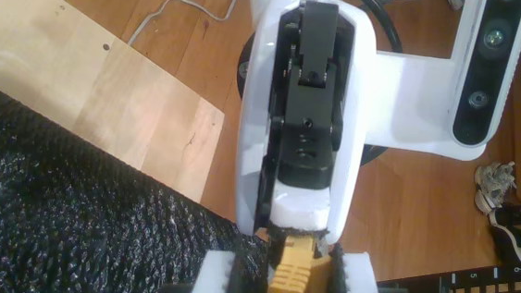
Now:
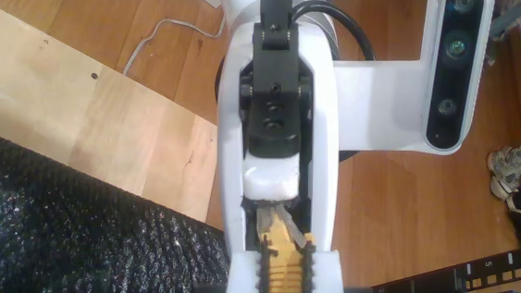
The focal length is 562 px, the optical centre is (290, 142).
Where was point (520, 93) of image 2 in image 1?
[515, 111]
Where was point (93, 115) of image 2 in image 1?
[101, 85]
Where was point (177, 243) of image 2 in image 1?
[172, 221]
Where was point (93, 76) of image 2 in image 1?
[105, 47]
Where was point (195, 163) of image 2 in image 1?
[196, 144]
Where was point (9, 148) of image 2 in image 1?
[20, 110]
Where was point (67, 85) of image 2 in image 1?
[78, 53]
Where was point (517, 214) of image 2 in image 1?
[498, 230]
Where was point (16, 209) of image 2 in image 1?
[20, 170]
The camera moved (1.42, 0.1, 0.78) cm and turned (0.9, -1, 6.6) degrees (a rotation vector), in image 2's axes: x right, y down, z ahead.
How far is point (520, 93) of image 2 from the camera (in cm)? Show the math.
Match in image 1: (515, 111)
Lens distortion: small
Without the rotation = (515, 111) rotated by (-0.9, 1, -6.6) degrees = (522, 93)
Shift in x = 522 − 520 = 2 px, too small to triangulate
Estimated depth ≈ 346.0 cm
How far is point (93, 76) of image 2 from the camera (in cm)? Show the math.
Match in image 1: (105, 47)
Lens distortion: small
Without the rotation = (105, 47) rotated by (-0.9, 1, -6.6) degrees = (107, 78)
Shift in x = 107 − 93 = 14 px
Pixels from centre = 107 − 290 = -183 px
Depth = (focal length × move right − pixels from centre × move ahead) ÷ shift = (562 × 1.42 − (-183) × 0.78) ÷ 14 = (798.04 − (-142.74)) ÷ 14 = 940.78 ÷ 14 = 67.2 cm
